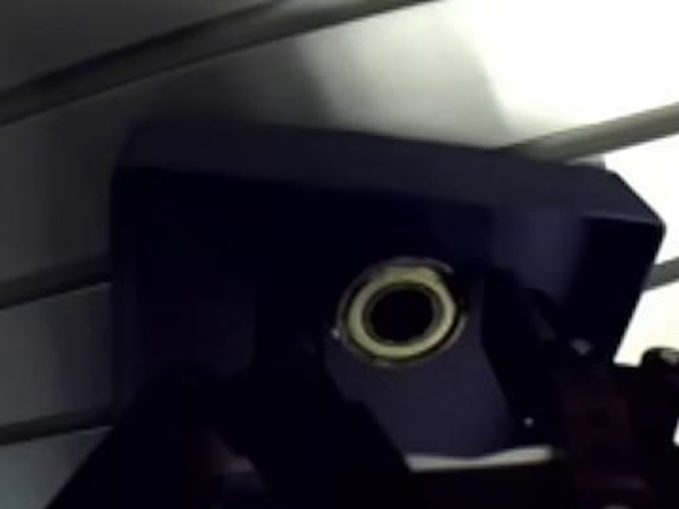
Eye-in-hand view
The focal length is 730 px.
Please tell me the depth of the bearing as seen from the camera. (in centimetres) A rough figure will do.
Roughly 18 cm.

From where this photo was taken, how far away is pixel (451, 254), in centimetres? A rough figure will do.
It's 18 cm away.

Need depth of pixel (333, 35) from the camera. (in centimetres) A rough figure will do.
Around 16 cm.

